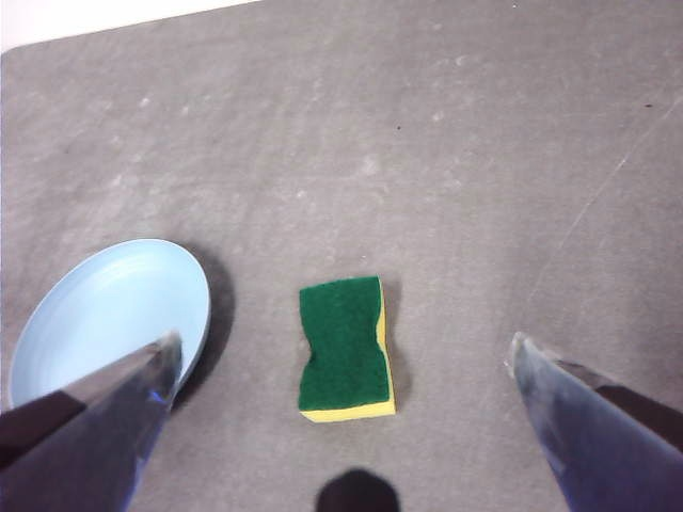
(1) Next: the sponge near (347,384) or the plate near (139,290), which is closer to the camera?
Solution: The sponge, it seems.
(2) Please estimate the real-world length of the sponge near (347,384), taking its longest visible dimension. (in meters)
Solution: That's around 0.102 m.
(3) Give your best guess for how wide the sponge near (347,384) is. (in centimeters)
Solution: My estimate is 5.6 cm.
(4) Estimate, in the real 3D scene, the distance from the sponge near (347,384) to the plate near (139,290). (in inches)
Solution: I get 9.8 in.
